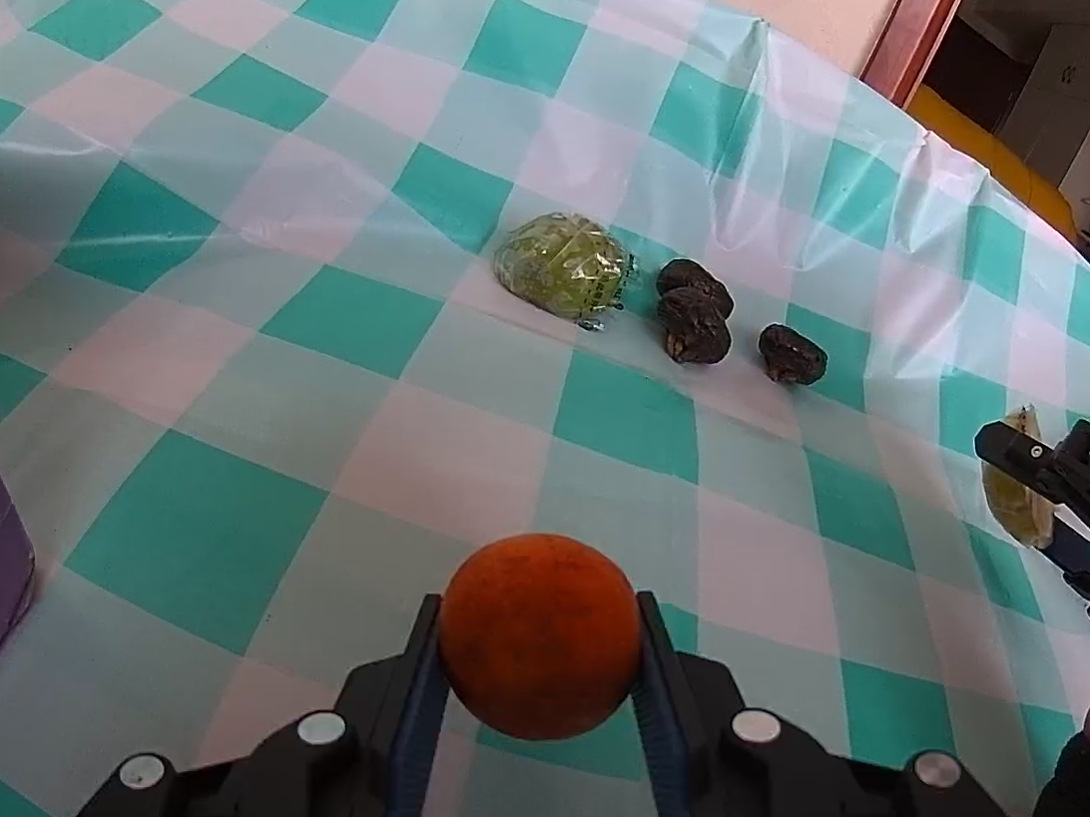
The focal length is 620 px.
- The orange fruit — how wide is it in reality (cm)? Answer in a sentence.
- Width-wise, the orange fruit comes in at 3.3 cm.
- Let me know the depth of the orange fruit. I need it in cm. Answer in a sentence.
- From the look of it, the orange fruit is 9.4 cm from the camera.
